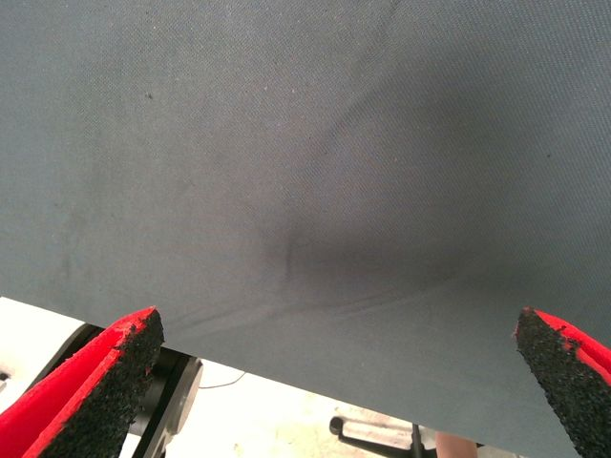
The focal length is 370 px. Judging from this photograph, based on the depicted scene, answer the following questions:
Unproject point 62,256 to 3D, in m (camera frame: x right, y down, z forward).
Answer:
(-0.136, 0.011, 0.201)

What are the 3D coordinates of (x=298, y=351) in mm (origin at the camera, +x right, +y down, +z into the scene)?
(-6, 68, 217)

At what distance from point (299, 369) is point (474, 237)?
129 millimetres

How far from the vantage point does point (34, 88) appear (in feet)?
0.512

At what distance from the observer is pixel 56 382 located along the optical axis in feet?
0.215

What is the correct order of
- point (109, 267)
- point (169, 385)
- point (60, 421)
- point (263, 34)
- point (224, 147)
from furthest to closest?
point (169, 385) → point (109, 267) → point (224, 147) → point (263, 34) → point (60, 421)

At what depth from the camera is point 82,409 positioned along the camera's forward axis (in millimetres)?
65

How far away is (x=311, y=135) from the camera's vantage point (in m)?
0.154

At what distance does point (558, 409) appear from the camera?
8.2cm

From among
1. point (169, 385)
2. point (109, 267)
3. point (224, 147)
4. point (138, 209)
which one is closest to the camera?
point (224, 147)

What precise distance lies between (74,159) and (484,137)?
18.2cm

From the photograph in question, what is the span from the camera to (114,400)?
73 millimetres

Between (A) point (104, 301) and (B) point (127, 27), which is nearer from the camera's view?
(B) point (127, 27)

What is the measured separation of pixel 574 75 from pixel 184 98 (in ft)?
0.489

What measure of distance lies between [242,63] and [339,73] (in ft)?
0.124

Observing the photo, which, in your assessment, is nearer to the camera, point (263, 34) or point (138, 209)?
point (263, 34)

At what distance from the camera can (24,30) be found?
0.476 ft

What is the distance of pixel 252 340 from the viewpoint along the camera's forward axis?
21.7 centimetres

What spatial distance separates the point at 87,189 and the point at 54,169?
17mm

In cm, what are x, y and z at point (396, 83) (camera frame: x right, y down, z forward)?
(3.4, -5.8, 14.0)

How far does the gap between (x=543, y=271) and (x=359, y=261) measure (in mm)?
86

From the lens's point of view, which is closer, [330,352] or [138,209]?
[138,209]

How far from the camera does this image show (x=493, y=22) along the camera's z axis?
127 millimetres
